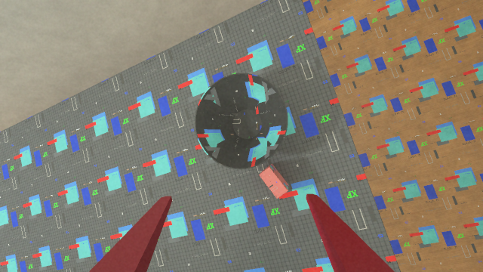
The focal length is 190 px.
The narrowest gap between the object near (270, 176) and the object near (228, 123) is 2.8 centimetres.
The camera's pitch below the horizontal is 76°.
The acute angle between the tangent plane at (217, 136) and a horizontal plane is 52°.
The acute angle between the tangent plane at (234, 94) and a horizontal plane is 52°.
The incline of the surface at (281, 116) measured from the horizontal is 54°.
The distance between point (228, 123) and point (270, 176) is 17.9 centimetres.
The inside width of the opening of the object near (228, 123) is 21.2 centimetres.
